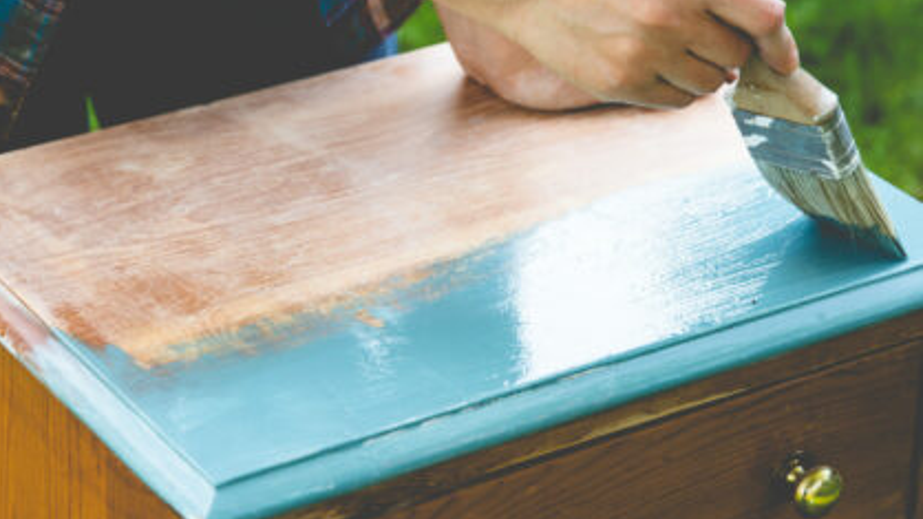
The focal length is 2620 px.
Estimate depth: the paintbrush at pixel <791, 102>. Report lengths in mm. 1184 mm
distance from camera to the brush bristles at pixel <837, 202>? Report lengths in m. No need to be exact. 1.20 m
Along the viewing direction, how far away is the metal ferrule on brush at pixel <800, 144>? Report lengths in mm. 1193 mm
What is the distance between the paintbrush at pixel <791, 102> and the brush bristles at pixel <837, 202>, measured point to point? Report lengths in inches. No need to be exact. 2 in
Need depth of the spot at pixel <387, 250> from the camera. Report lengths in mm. 1224 mm
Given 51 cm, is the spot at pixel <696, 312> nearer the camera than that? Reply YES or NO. NO
